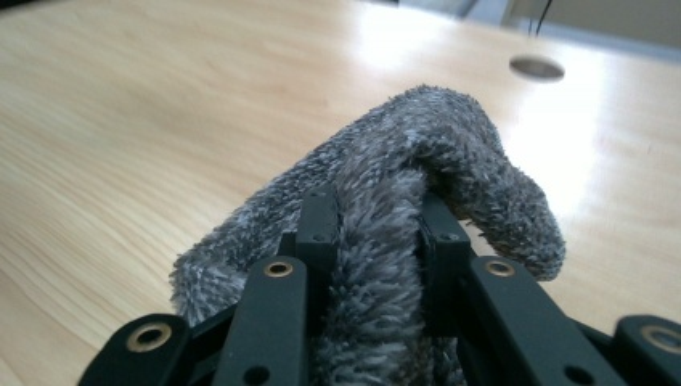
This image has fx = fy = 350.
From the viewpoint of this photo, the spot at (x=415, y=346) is 7 cm away.
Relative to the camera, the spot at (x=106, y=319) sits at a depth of 15 cm.
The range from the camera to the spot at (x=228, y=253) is 10 cm.
